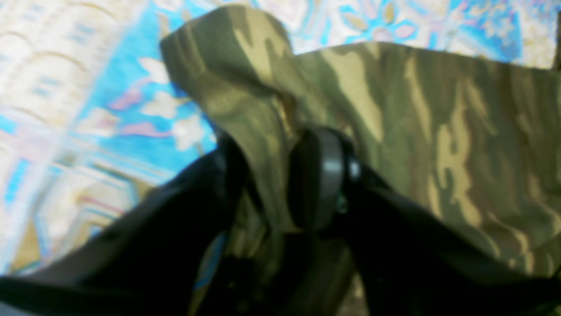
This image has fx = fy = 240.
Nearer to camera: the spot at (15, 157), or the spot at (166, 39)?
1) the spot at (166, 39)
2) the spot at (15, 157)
2
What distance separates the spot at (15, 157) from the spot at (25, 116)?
1.6 cm
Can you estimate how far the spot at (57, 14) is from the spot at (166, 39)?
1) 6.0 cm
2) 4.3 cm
2
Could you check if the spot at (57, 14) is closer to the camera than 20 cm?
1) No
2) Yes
2
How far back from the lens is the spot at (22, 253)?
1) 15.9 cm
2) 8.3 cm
2
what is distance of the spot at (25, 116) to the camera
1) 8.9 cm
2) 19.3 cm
1
